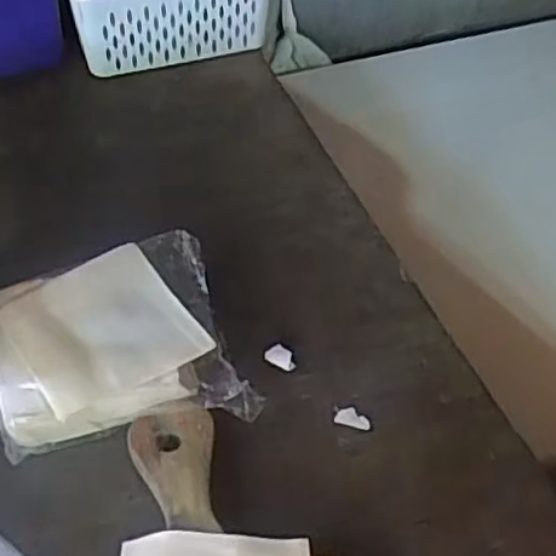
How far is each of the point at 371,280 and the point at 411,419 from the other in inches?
4.30

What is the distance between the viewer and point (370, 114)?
94.4 cm

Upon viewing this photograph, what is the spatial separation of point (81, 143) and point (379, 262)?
28.9 cm

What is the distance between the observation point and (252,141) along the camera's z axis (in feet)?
2.072

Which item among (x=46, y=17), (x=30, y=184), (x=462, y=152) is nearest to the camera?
(x=30, y=184)

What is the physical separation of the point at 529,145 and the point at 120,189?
633mm

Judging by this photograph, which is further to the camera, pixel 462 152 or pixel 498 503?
pixel 462 152

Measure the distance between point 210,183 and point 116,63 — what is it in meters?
0.200

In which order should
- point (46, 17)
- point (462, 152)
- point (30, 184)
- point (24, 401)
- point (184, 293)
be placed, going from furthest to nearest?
point (462, 152)
point (46, 17)
point (30, 184)
point (184, 293)
point (24, 401)

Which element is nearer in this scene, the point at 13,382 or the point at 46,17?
the point at 13,382

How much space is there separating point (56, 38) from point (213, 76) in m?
0.162

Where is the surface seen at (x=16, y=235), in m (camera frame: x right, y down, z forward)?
(-0.208, -0.033, 0.572)

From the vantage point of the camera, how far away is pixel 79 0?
2.121ft

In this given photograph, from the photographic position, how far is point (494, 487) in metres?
0.435

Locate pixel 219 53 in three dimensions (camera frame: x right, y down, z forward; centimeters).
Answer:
(-6.0, -23.1, 74.0)

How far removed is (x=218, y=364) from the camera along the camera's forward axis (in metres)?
0.443

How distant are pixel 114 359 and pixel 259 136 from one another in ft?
0.916

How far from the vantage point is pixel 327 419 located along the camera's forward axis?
459 millimetres

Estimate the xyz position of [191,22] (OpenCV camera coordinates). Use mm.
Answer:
(-84, -250, 697)

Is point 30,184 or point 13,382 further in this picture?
point 30,184

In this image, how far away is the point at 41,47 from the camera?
2.297 feet

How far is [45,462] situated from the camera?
0.423 metres

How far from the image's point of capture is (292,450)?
0.442 m
